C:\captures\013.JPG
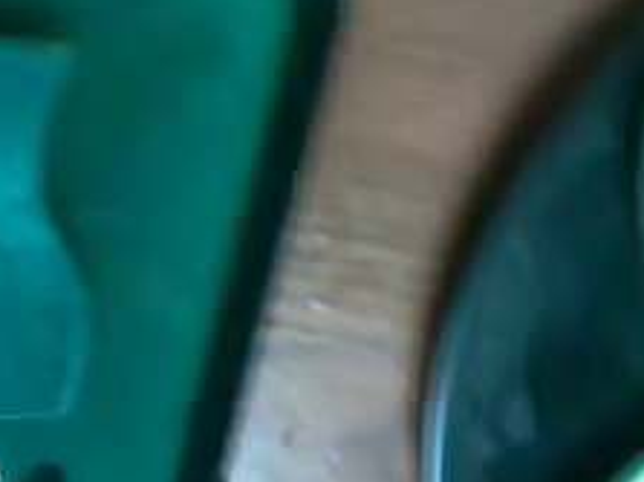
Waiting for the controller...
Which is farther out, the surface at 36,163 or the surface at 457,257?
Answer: the surface at 457,257
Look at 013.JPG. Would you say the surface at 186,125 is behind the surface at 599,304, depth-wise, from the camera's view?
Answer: no
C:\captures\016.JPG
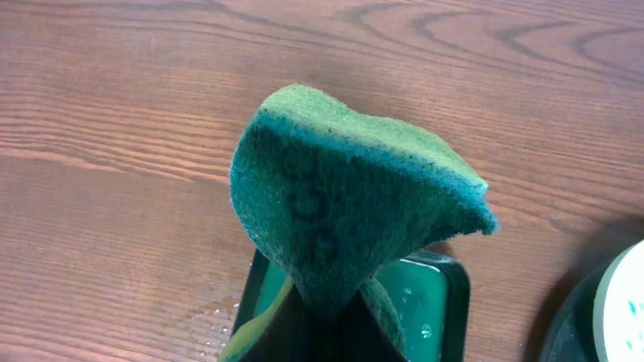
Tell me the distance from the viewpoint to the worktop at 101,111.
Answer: around 37.5cm
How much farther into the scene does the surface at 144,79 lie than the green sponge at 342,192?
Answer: around 32.0cm
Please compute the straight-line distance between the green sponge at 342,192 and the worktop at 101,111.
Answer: around 41.1cm
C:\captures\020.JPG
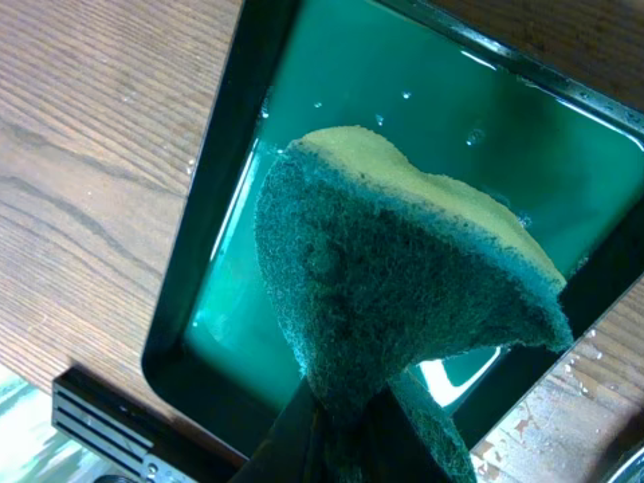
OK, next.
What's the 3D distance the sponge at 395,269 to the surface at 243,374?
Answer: around 25.6cm
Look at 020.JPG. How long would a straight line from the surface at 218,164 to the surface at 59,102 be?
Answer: around 13.8cm
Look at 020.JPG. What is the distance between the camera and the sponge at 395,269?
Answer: around 7.5cm
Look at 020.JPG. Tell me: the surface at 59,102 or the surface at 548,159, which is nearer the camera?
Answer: the surface at 548,159
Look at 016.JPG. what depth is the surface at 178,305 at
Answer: around 30.7cm
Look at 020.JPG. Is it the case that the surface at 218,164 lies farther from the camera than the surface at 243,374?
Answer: no
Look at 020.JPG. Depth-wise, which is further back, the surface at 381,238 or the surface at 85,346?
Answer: the surface at 85,346
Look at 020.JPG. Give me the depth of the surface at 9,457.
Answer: around 87.6cm
